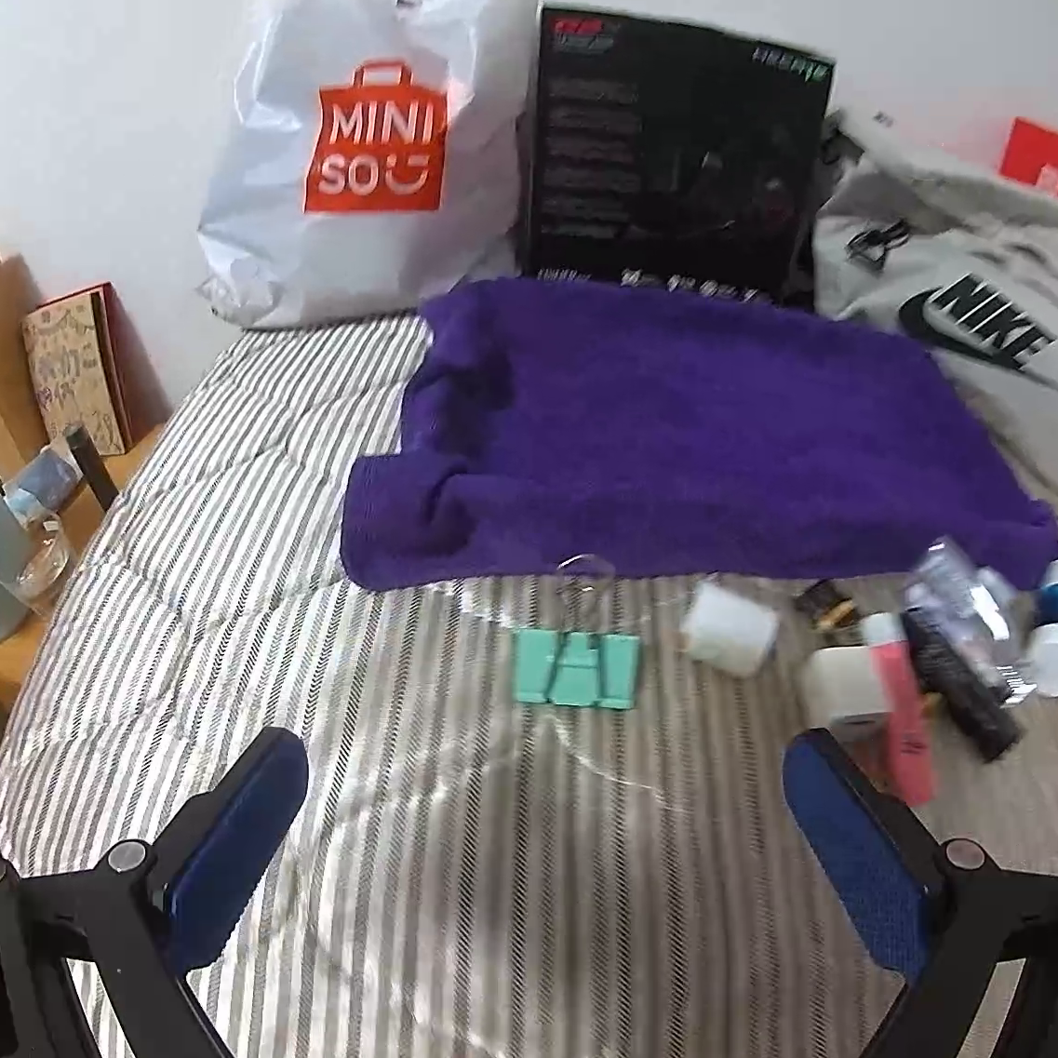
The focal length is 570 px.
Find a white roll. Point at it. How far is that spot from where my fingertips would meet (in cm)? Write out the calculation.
Where the fingertips would meet: pixel (546, 717), depth ≈ 13.1 cm
White roll: pixel (729, 630), depth ≈ 18.9 cm
Ahead = object depth − fingertip depth = 18.9 − 13.1 = 5.8 cm
Right of the fingertips ≈ 6.3 cm
Down from the fingertips ≈ -1.3 cm
Straight-line distance = √(ahead² + right² + down²) = √(5.8² + 6.3² + (-1.3)²) = 8.7 cm
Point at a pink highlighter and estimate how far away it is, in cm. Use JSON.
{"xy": [905, 743], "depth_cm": 17.1}
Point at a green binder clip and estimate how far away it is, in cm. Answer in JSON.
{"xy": [574, 668], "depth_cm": 19.2}
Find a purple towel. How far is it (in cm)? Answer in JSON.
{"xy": [657, 433], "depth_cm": 29.0}
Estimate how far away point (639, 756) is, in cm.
18.3
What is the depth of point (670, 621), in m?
0.22
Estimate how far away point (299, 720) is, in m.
0.18
